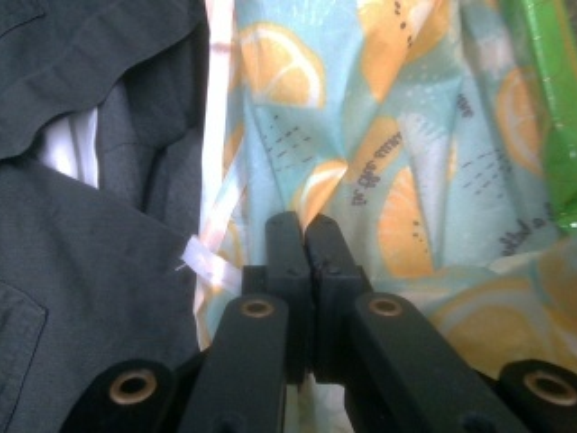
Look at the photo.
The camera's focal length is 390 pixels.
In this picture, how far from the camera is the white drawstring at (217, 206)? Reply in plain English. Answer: Looks like 4.2 in.
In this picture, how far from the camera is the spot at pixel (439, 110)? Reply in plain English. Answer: Looks like 5.6 in.
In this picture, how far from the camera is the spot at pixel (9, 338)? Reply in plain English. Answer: Looks like 6.3 in.
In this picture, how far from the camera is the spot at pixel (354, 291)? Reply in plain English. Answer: Looks like 3.1 in.
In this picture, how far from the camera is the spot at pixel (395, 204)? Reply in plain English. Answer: Looks like 5.3 in.
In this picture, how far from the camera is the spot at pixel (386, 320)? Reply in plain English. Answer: Looks like 2.7 in.
